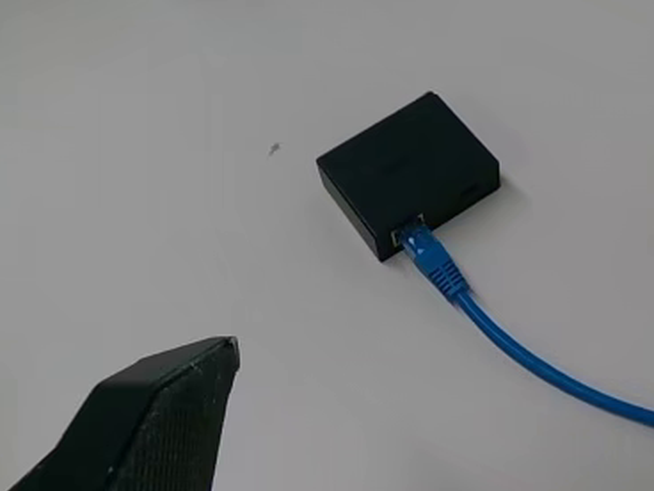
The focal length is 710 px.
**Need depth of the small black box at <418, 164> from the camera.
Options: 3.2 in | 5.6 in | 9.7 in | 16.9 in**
9.7 in

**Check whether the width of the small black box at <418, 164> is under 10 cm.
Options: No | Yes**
Yes

